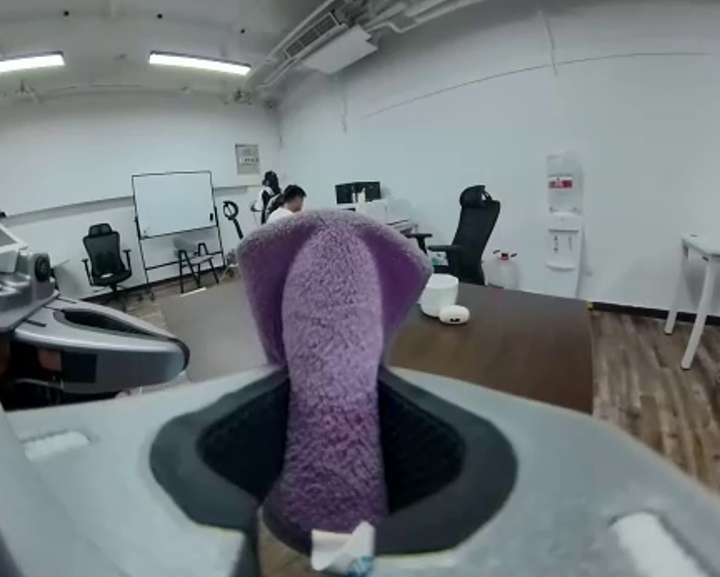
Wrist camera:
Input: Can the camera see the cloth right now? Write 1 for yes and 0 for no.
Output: 1
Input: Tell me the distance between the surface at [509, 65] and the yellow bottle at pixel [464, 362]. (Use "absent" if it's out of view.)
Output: absent
